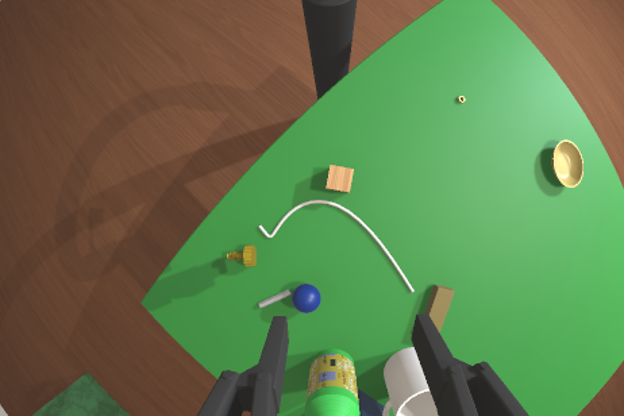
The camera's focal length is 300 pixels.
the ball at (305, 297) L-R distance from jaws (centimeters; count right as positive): -3.8
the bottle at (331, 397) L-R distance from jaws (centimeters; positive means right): -0.6
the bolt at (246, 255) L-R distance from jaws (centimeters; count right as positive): -11.6
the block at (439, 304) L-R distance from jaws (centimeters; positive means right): 15.0
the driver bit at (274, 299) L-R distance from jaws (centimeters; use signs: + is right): -8.4
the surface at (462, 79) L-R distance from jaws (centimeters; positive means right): 19.3
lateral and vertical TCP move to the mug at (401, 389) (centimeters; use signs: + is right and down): [8.6, 19.9]
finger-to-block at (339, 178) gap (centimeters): 23.8
